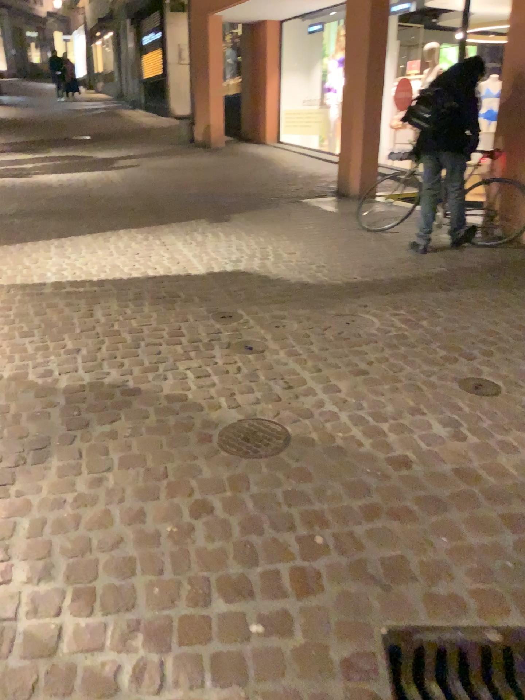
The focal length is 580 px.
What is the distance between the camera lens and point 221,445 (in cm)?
226

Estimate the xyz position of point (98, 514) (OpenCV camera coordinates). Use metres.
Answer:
(-0.52, 0.55, 1.87)

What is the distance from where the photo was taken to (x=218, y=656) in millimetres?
1439

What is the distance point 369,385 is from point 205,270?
202cm

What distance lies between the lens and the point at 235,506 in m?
1.93

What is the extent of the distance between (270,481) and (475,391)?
1178 millimetres

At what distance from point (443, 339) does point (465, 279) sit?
1.24m

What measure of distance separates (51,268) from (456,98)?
3376 mm

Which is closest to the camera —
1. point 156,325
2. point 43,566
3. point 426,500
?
point 43,566

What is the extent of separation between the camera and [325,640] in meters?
1.49

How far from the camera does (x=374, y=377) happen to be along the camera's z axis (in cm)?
281

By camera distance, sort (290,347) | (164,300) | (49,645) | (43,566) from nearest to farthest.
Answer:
1. (49,645)
2. (43,566)
3. (290,347)
4. (164,300)

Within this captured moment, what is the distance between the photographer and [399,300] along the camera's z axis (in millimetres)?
3855

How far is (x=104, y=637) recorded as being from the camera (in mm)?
1464

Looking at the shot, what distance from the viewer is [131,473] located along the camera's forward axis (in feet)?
6.80

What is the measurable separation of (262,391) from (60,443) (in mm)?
911

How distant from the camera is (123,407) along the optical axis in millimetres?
2479

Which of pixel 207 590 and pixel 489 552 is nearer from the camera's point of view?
pixel 207 590

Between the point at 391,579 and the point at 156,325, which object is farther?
the point at 156,325

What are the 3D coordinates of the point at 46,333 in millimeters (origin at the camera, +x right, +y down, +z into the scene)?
(-1187, -48, 3207)

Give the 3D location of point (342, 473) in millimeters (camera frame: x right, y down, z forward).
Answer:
(294, 478, 2121)

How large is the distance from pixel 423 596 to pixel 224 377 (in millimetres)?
1422

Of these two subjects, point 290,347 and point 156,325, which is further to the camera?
point 156,325
